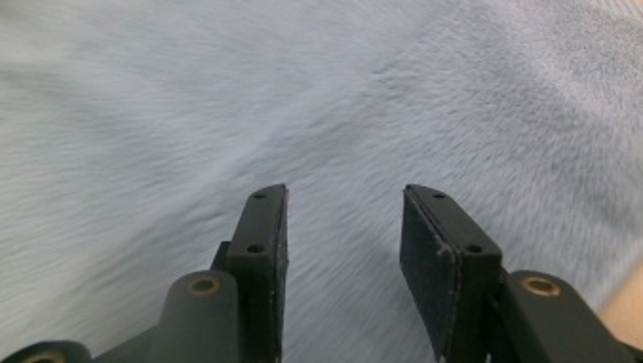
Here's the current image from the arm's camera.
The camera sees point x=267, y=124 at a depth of 16.5 cm.
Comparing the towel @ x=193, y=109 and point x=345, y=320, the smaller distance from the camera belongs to point x=345, y=320.
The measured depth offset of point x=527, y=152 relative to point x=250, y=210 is 5.9 cm.
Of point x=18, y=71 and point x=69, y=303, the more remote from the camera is point x=18, y=71.
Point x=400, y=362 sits 11.4 cm from the camera.
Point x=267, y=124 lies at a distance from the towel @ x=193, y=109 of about 3.5 cm.
